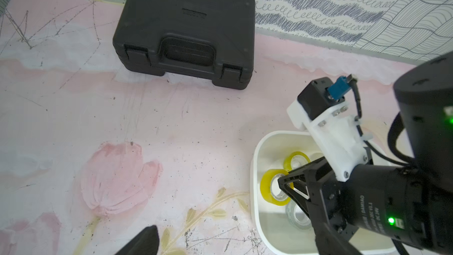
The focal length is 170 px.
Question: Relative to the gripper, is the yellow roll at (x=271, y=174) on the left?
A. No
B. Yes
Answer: A

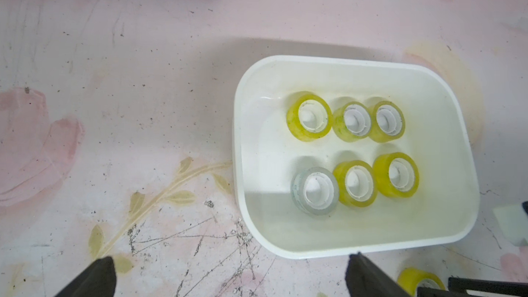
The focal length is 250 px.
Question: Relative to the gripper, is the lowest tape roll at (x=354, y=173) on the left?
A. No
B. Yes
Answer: A

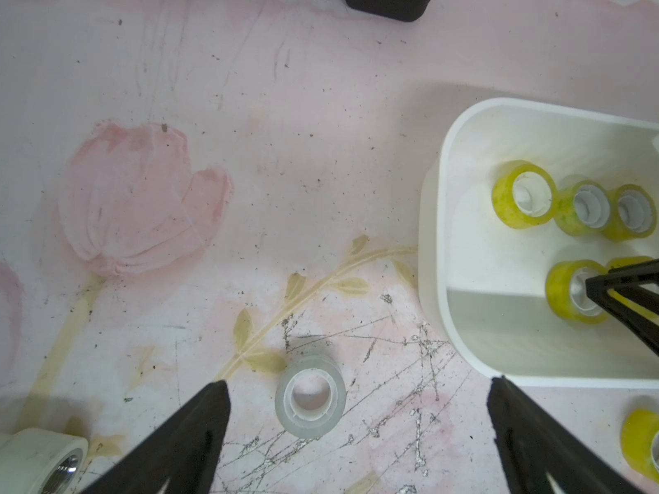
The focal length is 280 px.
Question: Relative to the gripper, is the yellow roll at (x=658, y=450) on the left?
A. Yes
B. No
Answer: B

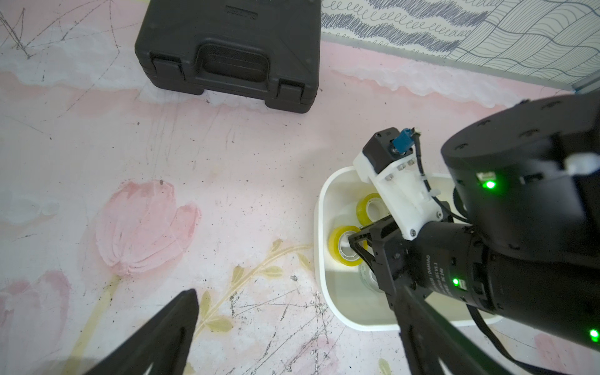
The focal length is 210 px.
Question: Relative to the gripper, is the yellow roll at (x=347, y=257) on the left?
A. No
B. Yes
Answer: A

